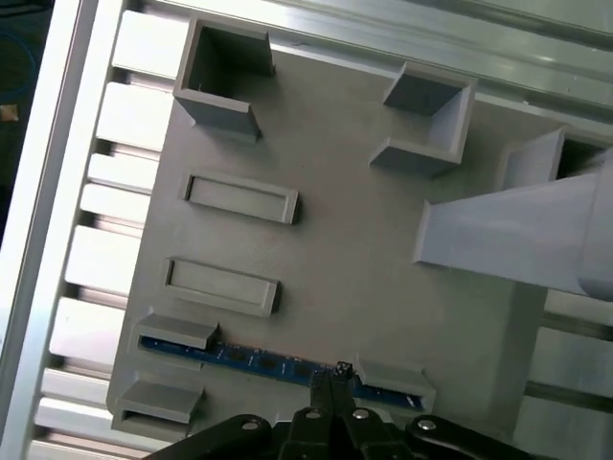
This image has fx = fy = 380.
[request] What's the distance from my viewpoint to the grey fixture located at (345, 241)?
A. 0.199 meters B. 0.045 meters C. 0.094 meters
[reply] A
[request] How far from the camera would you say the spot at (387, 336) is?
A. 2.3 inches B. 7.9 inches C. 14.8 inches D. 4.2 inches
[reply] B
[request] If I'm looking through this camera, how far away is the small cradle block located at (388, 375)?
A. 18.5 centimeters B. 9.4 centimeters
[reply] A
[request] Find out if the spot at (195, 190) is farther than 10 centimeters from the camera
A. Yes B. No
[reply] A
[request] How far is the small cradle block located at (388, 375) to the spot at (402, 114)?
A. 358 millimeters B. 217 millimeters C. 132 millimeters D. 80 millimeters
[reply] C
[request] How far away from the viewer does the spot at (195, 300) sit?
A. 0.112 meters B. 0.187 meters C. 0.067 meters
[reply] B
